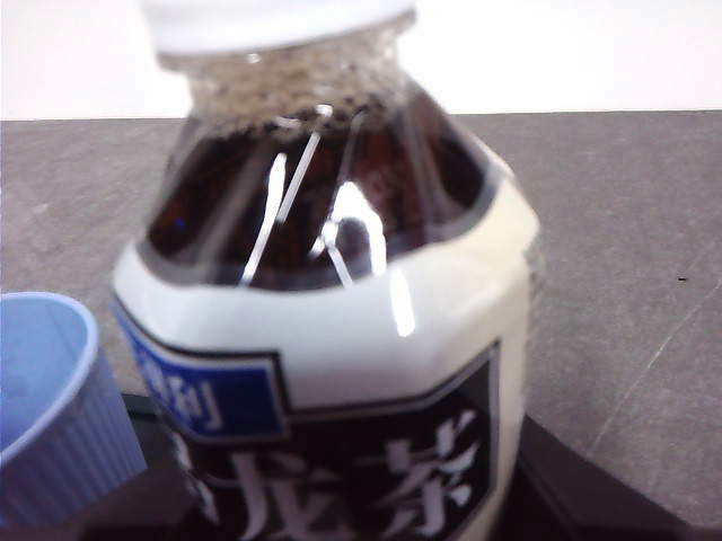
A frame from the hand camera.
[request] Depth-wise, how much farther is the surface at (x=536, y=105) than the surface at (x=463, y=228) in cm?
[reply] 47.3
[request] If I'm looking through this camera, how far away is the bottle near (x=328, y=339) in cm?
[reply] 4.8
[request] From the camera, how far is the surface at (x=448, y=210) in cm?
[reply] 6.0
